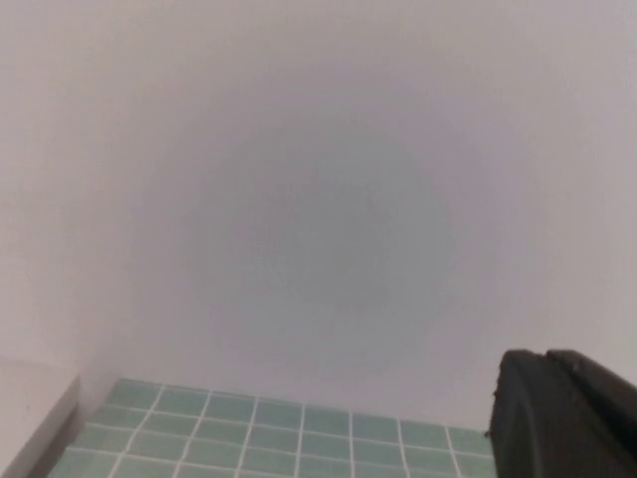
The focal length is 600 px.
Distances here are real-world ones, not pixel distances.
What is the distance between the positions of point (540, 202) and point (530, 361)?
46.4 cm

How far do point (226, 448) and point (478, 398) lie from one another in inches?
9.81

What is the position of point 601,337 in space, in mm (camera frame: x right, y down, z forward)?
(266, 87, 578)

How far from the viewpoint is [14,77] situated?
52.7 centimetres

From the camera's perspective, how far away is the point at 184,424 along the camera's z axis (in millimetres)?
573

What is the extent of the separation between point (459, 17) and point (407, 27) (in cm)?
4.2

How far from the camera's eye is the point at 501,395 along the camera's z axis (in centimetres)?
11.4

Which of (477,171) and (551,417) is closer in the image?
(551,417)

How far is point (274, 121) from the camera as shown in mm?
526

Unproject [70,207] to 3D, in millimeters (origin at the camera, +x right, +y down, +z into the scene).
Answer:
(-231, -35, 563)

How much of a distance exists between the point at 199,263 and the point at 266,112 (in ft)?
0.515

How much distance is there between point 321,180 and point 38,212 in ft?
0.870

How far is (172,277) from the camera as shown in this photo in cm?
58.0

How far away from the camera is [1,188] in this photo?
0.560m

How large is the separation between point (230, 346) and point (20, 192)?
9.49 inches

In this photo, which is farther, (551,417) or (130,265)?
(130,265)

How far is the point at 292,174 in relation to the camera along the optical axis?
0.541 m

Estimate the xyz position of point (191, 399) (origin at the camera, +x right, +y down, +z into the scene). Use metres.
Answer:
(-0.132, 0.158, 0.620)

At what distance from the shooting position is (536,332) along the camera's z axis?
0.580 metres

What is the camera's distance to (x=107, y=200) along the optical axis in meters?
0.558

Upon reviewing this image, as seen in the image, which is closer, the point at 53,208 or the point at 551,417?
the point at 551,417
